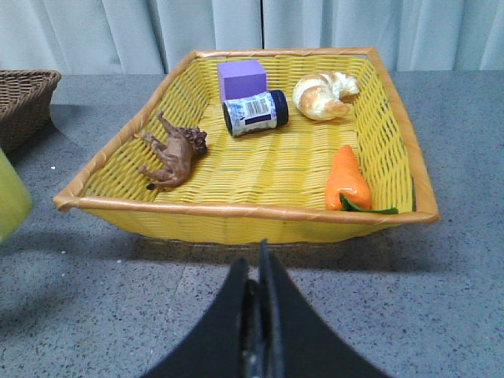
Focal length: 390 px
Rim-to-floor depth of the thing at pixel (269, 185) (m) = 0.070
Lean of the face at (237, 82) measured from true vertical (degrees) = 0
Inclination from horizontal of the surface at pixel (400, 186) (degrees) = 63
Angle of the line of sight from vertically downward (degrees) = 54
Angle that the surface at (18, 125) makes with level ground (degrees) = 66
